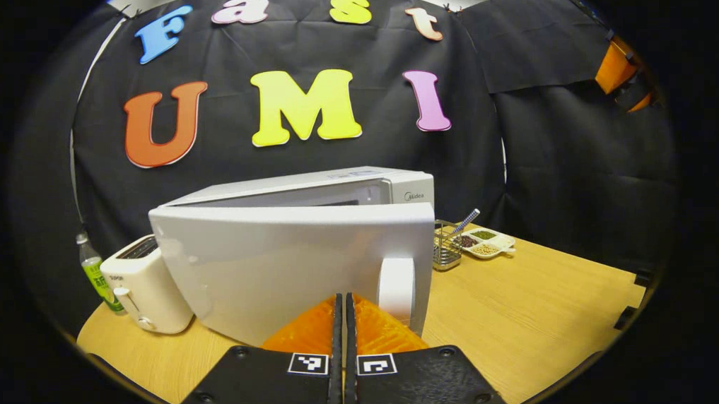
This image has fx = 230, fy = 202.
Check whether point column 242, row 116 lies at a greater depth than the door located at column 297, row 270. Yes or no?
Yes
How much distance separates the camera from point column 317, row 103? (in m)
About 0.652 m
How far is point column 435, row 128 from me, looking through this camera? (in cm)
About 78.5 cm
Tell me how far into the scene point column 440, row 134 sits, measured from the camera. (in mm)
About 798 mm
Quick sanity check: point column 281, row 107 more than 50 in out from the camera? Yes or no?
No
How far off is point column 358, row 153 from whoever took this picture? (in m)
About 0.721 m
